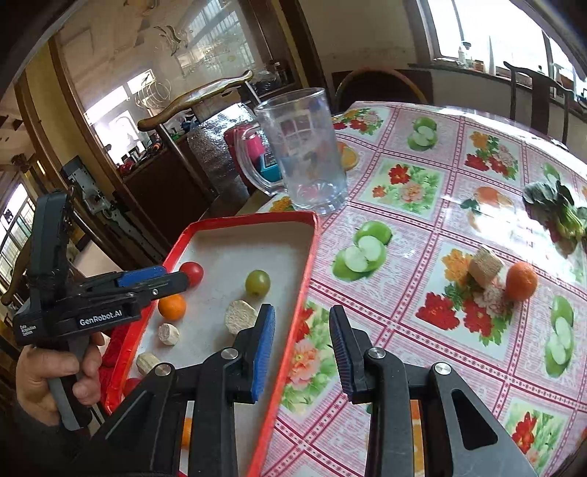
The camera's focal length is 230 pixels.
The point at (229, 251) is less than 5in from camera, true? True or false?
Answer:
False
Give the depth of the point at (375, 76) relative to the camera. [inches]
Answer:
Approximately 46.2in
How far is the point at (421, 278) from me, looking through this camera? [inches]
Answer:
Approximately 7.5in
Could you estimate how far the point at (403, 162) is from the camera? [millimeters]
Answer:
Approximately 294mm
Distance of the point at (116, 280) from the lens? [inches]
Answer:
Approximately 7.0in
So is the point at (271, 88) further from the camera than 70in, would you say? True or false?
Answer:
False
